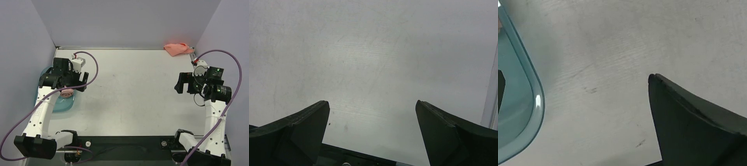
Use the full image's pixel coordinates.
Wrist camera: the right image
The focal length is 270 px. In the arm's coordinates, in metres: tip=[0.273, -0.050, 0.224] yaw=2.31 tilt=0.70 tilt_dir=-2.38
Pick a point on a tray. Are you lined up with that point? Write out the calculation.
Tray: pixel (513, 44)
Where the gripper would land if lowered vertically: (585, 29)
Gap right in the image ≈ -0.082 m
Gap up in the image ≈ -0.012 m
Image right, in the arm's axes = (cos(yaw), sin(yaw)) = (cos(2.31), sin(2.31)) = (-0.674, 0.739)
Image up, in the arm's axes = (-sin(yaw), cos(yaw)) = (-0.739, -0.674)
Move = gap right × image right + gap up × image up = -0.082 × (-0.674, 0.739) + (-0.012) × (-0.739, -0.674) = (0.064, -0.053) m
Goal = tip + move = (0.273, -0.050) + (0.064, -0.053) = (0.337, -0.103) m
Length of the move = √(0.064² + (-0.053)²) = 0.083 m
Lined up (within 0.02 m)? 0.083 ≥ 0.02, so no
